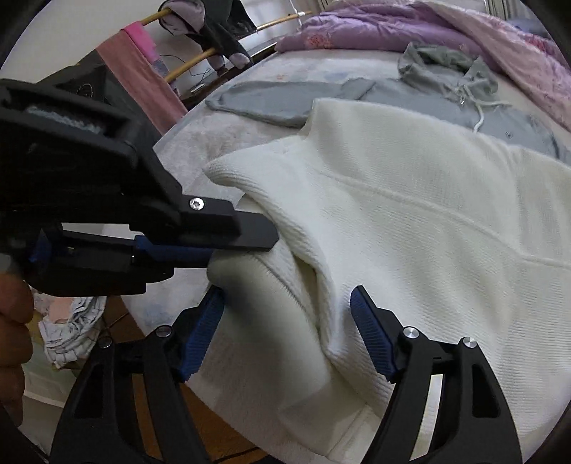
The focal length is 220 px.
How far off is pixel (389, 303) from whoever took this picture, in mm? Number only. 122
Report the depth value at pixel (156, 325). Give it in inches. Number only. 7.5
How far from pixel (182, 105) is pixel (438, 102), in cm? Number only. 126.0
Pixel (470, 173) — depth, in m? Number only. 0.145
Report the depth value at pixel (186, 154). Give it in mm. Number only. 354
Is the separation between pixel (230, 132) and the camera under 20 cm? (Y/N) N.
